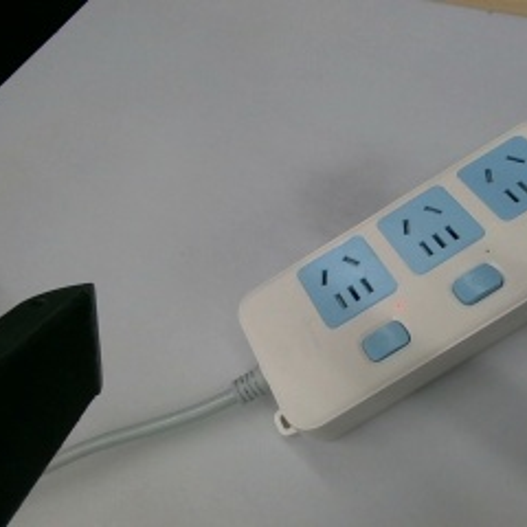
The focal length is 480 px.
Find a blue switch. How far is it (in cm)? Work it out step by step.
Location: (481, 282)
Opposite edges: (457, 297), (497, 271)
Size in pixels = √((497 − 457)² + (297 − 271)²) = 48 px
True size ≈ 1.8 cm
Distance = focal length × true size ÷ size in pixels = 480 × 1.8 ÷ 48 = 18.0 cm
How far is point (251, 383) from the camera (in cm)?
20.6
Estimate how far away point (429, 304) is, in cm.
18.6
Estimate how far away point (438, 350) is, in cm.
17.8
